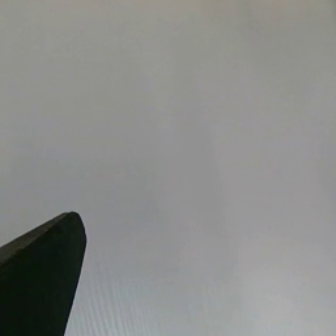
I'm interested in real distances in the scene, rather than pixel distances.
- Distance (the spot at pixel (x=33, y=13), the spot at pixel (x=268, y=253)): 30.1 cm
- the spot at pixel (x=123, y=102) to the spot at pixel (x=254, y=267) straight line: 19.0 cm
- the spot at pixel (x=254, y=267) depth: 46.0 cm
